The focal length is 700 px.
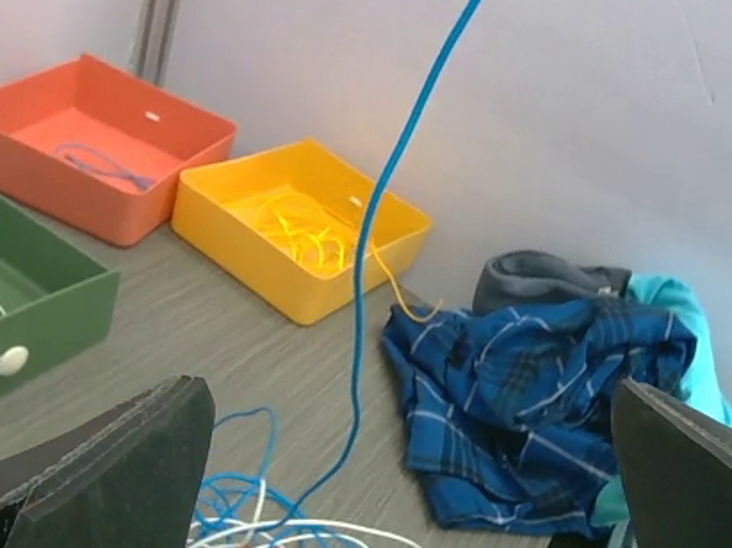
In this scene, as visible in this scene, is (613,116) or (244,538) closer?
(244,538)

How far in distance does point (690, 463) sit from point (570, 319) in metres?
0.486

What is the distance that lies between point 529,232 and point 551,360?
0.196m

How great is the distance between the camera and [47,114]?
2.520 feet

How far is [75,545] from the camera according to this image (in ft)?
0.306

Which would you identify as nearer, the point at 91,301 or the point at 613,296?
the point at 91,301

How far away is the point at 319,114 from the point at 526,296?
336mm

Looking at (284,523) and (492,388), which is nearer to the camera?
(284,523)

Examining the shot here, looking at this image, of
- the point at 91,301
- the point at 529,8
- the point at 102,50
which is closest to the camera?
the point at 91,301

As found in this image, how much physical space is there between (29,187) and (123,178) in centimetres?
11.2

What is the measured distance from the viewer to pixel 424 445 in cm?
53.9

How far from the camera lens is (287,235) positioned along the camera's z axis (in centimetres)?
71.6

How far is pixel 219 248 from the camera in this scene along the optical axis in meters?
0.663

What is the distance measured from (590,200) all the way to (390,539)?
1.265ft

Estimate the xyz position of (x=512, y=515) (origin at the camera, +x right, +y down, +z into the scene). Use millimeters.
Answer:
(113, 187, 524)

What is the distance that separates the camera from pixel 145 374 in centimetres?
53.6

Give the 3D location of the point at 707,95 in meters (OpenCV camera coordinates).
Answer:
(0.301, -0.158, 0.600)

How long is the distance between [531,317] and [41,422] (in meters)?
0.381

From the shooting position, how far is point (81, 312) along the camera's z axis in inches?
19.92

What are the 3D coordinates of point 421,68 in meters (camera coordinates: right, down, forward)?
(0.058, -0.211, 0.730)

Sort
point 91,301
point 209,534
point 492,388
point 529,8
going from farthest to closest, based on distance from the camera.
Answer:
point 529,8, point 492,388, point 91,301, point 209,534

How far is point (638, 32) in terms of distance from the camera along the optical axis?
24.20 inches

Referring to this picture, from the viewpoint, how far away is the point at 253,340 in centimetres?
60.6
